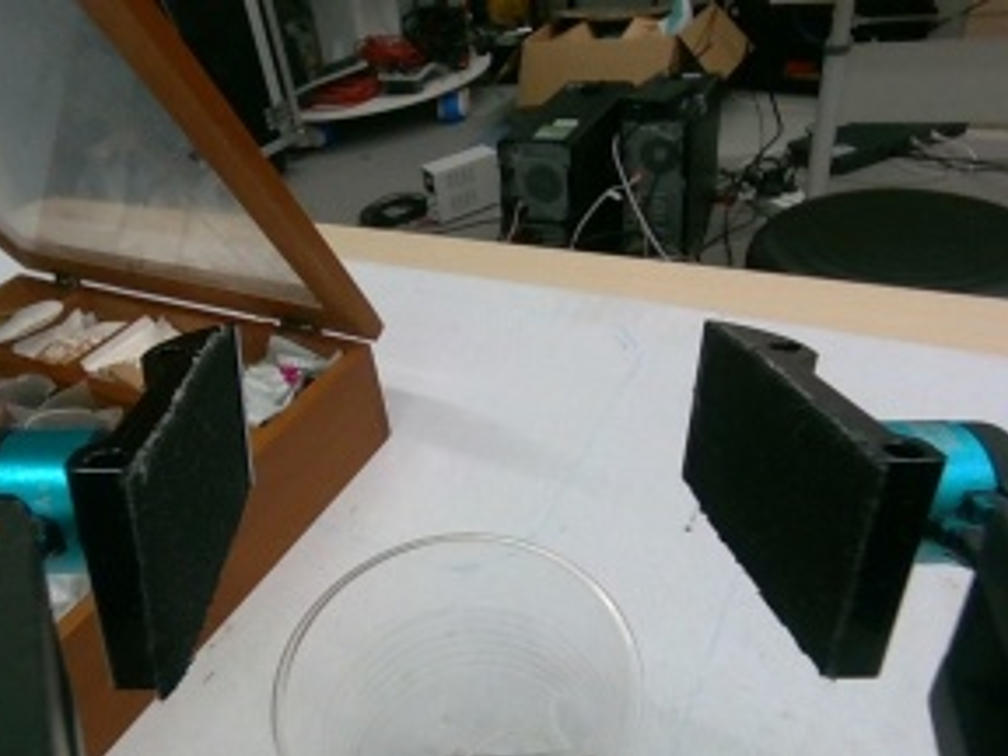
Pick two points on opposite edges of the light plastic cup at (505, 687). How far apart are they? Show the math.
Physical span ≈ 6.9 cm
Edges: (274, 687), (638, 687)
Apparent span = 638 - 274 = 364 px
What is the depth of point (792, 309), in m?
0.403
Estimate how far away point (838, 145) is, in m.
1.951
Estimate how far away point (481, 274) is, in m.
0.489
